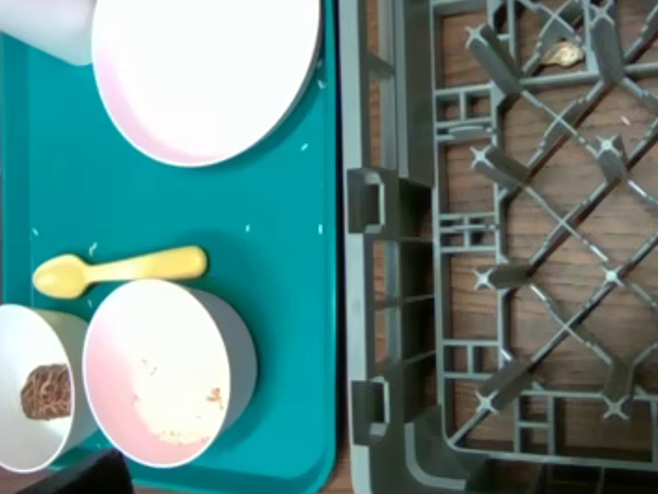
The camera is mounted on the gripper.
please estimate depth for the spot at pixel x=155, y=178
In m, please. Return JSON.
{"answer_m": 0.463}
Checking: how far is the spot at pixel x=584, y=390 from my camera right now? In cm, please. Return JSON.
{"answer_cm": 30.6}
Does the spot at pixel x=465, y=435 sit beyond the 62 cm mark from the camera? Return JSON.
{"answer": false}
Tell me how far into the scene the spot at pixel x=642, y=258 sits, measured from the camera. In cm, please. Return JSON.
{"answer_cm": 29.6}
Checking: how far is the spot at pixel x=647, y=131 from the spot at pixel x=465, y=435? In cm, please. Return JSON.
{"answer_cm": 19.3}
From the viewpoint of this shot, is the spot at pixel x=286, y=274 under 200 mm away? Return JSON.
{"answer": false}
